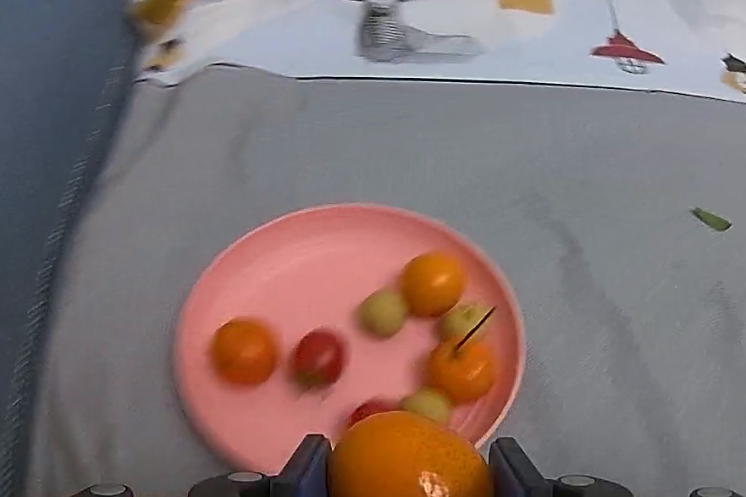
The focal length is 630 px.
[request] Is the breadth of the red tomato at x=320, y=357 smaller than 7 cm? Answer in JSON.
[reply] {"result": true}
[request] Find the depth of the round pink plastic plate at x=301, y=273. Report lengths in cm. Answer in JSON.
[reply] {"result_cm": 39.7}
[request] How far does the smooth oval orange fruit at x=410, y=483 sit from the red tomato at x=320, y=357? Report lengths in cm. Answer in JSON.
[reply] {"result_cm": 22.3}
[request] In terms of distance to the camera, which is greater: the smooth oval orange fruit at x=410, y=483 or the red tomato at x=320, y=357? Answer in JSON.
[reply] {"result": "red tomato"}
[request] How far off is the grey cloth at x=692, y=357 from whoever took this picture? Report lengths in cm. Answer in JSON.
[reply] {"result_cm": 38.0}
